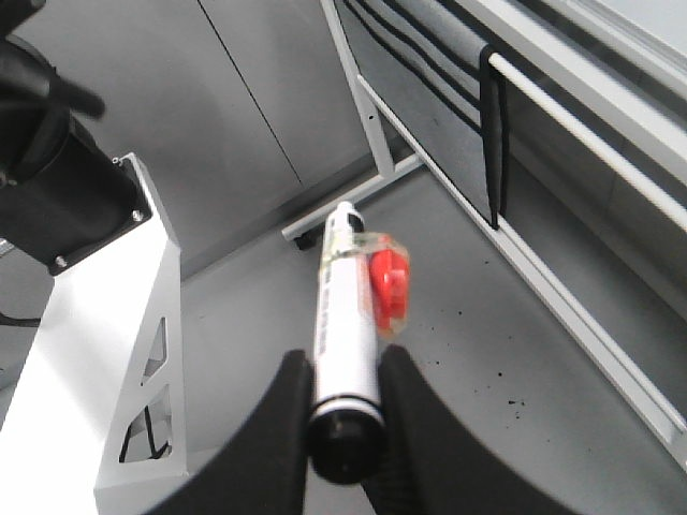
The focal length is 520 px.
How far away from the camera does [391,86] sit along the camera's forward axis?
2.568ft

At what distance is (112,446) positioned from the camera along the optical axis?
1.440 feet

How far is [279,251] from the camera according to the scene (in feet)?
4.483

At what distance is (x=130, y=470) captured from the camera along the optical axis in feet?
1.508

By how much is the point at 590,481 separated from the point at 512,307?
1.147ft

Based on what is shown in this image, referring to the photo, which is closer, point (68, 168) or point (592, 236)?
point (68, 168)

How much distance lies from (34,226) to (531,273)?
0.535 metres

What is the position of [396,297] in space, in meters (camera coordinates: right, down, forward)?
(0.014, 0.014, 0.146)

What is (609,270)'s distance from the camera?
42.62 inches

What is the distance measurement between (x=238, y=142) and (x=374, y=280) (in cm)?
98.5

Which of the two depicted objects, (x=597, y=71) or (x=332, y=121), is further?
(x=332, y=121)

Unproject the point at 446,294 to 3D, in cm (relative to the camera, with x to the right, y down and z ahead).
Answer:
(22.0, 10.8, 117.5)

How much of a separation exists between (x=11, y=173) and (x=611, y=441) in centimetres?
98.1

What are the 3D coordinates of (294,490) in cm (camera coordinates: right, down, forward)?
(-0.7, 3.3, 7.1)

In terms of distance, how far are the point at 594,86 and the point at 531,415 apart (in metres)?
0.801

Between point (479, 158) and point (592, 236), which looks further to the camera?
point (592, 236)

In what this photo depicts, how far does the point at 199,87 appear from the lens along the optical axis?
946 millimetres

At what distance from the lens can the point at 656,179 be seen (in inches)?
13.78

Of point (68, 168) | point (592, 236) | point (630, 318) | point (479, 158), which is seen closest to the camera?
point (68, 168)

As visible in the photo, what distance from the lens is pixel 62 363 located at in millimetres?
434

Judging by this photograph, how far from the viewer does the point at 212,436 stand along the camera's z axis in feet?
3.824

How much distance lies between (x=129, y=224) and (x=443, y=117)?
38.4 centimetres

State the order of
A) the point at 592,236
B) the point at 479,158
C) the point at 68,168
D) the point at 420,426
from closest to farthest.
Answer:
the point at 420,426 → the point at 68,168 → the point at 479,158 → the point at 592,236
